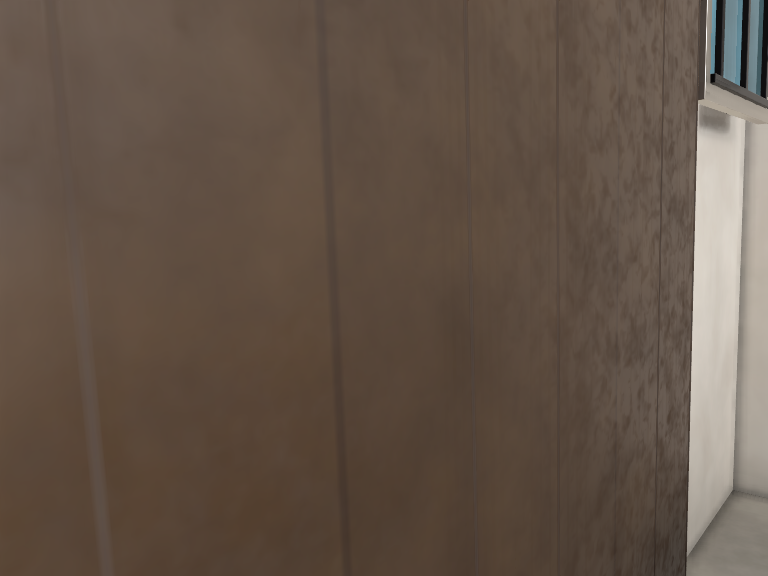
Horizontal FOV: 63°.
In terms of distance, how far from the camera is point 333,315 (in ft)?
1.828

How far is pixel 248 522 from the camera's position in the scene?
499 mm

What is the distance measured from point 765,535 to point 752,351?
0.616 metres

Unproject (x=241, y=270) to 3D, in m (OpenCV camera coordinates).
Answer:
(-0.109, -0.013, 0.480)

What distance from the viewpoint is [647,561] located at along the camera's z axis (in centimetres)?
125.9

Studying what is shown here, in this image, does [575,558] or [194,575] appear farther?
[575,558]

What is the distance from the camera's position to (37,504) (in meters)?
0.378

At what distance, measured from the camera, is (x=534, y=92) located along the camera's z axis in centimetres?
80.8

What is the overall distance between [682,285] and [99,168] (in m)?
1.245

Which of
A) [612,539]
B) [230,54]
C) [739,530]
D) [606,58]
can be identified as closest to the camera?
[230,54]

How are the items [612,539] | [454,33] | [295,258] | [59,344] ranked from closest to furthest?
[59,344], [295,258], [454,33], [612,539]

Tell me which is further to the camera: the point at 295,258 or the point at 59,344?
the point at 295,258

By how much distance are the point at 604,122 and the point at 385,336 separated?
0.589 metres

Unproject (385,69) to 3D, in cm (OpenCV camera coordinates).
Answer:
(0.1, -20.6, 59.1)

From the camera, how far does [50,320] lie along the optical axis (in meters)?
0.378

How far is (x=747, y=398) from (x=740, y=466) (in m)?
0.261

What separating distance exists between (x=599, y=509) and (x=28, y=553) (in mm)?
913

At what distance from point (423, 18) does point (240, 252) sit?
323 mm

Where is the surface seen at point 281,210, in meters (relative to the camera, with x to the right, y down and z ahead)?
(-0.083, -0.063, 0.507)

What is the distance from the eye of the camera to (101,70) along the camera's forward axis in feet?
1.288

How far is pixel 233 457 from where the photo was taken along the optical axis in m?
0.484

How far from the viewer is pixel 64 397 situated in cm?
38.7

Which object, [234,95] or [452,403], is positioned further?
[452,403]
